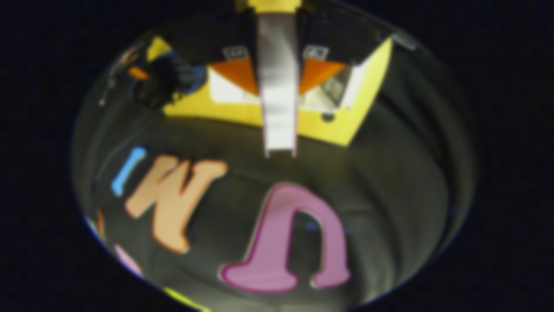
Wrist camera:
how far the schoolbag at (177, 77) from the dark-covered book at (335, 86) 63.4 centimetres
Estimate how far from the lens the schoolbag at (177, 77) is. 41.1 centimetres
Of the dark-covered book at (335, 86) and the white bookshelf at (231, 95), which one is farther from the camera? The white bookshelf
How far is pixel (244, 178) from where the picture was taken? 36.0 centimetres
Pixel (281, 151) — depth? 47.4 centimetres
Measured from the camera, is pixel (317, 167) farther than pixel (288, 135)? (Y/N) Y
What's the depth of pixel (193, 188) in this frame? 30.7 centimetres
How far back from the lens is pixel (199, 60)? 6.0 centimetres
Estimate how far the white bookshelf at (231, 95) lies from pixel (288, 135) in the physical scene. 27.4 centimetres
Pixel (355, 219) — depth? 28.5 centimetres
